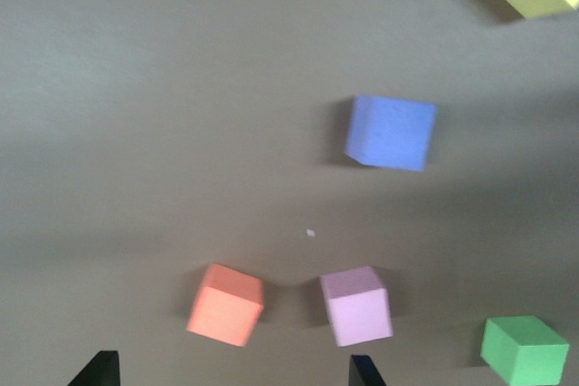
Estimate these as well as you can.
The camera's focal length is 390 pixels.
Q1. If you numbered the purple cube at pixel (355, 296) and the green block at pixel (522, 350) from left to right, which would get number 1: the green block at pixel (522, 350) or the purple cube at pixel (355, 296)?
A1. the purple cube

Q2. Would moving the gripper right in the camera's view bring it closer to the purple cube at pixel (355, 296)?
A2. yes

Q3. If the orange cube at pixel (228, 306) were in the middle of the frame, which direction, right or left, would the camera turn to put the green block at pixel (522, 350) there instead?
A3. right

